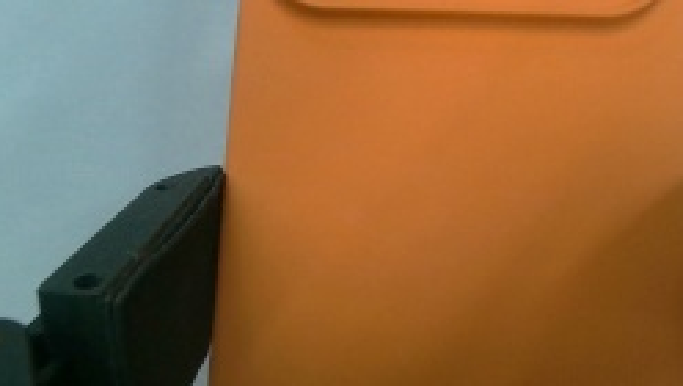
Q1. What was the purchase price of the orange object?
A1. The price of the orange object cannot be determined from the photo.

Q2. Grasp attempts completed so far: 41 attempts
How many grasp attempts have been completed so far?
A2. 41 attempts.

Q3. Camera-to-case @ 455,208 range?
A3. 8.3 centimeters

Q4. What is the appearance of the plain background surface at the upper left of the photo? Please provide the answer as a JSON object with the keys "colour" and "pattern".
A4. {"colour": "pale blue-grey", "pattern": "plain"}

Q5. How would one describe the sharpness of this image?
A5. Somewhat soft and slightly blurry.

